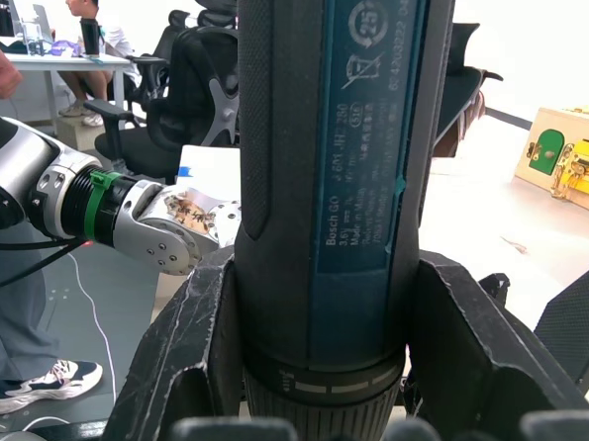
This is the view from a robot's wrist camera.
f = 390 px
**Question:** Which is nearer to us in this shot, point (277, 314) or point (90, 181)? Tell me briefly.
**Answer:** Between point (277, 314) and point (90, 181), the one that comes first in depth is point (277, 314).

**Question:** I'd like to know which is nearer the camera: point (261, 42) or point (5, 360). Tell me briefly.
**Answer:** Of point (261, 42) and point (5, 360), the one in front from the camera's view is point (261, 42).

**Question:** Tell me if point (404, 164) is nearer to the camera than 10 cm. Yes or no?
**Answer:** yes

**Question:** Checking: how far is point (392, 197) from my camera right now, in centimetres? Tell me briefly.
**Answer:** In this image, the depth of point (392, 197) is roughly 6.5 cm.

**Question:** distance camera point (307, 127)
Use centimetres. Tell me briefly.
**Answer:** From the lens, point (307, 127) is about 6.0 cm away.

